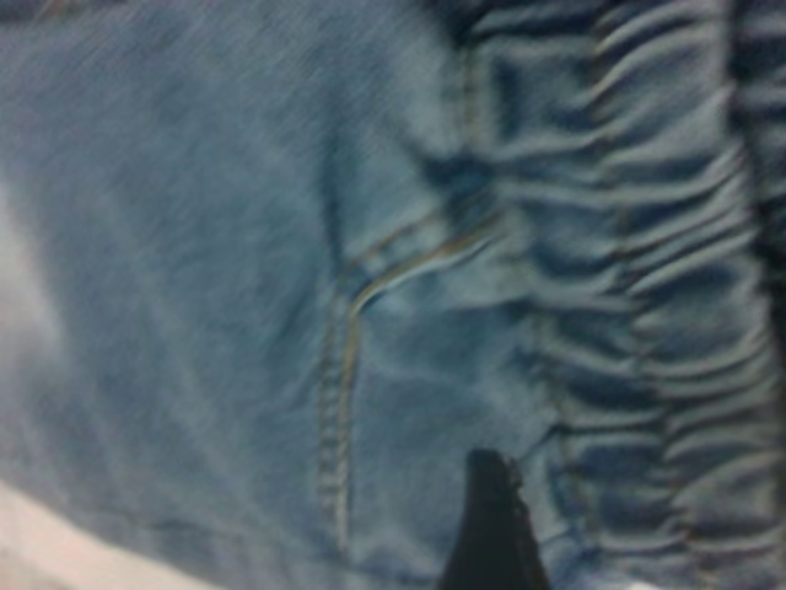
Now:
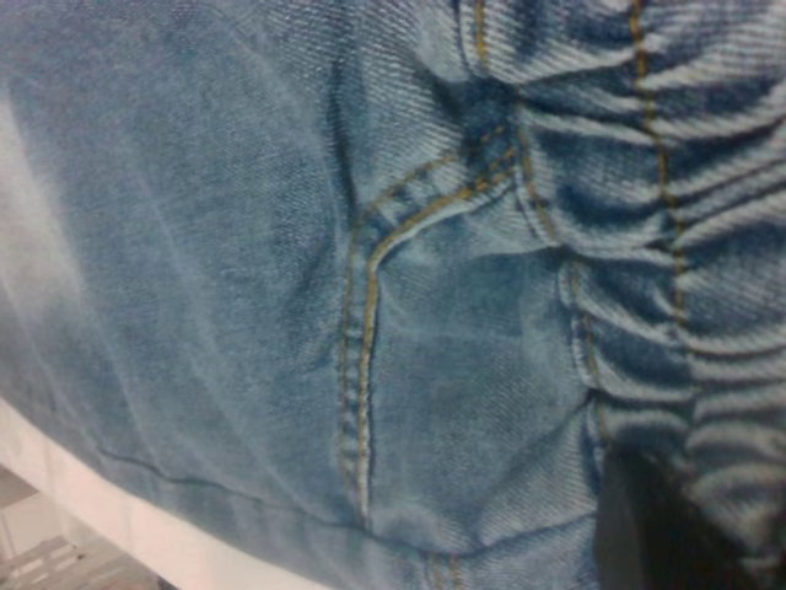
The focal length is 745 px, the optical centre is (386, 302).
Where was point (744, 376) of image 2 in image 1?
[681, 397]
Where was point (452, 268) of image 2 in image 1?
[428, 312]
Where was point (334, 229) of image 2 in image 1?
[318, 278]
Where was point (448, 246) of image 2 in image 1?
[424, 293]
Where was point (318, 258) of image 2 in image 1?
[301, 305]
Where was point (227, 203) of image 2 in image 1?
[211, 256]
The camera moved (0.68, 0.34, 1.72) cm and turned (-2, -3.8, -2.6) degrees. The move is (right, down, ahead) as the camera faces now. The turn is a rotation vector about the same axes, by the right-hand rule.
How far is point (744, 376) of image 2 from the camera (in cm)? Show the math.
Same point in image 1: (681, 397)
Lens distortion: small
Without the rotation = (681, 397) rotated by (2, 3.8, 2.6) degrees = (734, 388)
Shift in y = 388 − 376 = 12 px
Pixels from centre = 388 − 302 = 86 px
Depth = (focal length × move down − pixels from centre × move ahead) ÷ shift = (745 × 0.34 − 86 × 1.72) ÷ 12 = (253.3 − 147.92) ÷ 12 = 105.38 ÷ 12 = 8.8 cm
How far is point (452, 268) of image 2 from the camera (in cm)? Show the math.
Same point in image 1: (428, 312)
Lens distortion: small
Without the rotation = (428, 312) rotated by (2, 3.8, 2.6) degrees = (478, 289)
Shift in x = 478 − 452 = 26 px
Pixels from centre = 478 − 386 = 92 px
Depth = (focal length × move right − pixels from centre × move ahead) ÷ shift = (745 × 0.68 − 92 × 1.72) ÷ 26 = (506.6 − 158.24) ÷ 26 = 348.36 ÷ 26 = 13.4 cm
